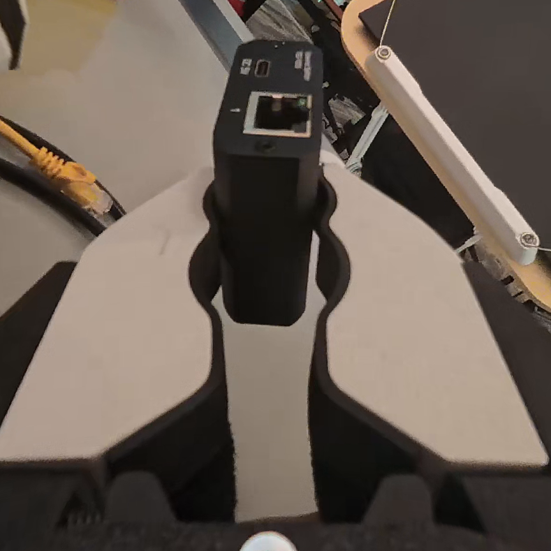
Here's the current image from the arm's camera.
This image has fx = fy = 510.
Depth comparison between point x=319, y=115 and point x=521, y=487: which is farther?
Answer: point x=319, y=115
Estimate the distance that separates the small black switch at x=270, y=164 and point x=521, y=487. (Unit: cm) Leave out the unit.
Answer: 6.1
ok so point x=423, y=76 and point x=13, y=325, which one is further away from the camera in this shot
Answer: point x=423, y=76
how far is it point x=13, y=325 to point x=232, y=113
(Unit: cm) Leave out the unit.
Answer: 5.5
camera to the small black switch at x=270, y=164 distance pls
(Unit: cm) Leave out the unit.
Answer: 9.3
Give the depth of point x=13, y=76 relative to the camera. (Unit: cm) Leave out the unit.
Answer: 25.5
